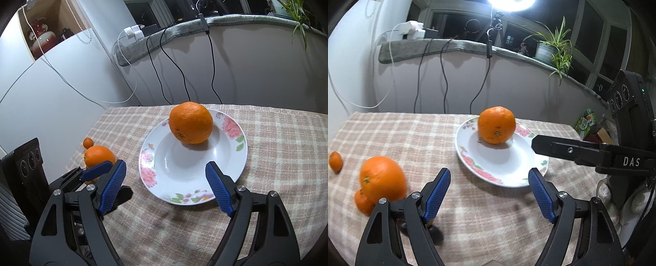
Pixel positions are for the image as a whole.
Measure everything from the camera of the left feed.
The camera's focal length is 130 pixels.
The breadth of the large orange at (x=190, y=123) is about 7.1 centimeters.
From the viewpoint of this photo, the white flowered plate at (x=184, y=163) is 20.7 centimeters away.
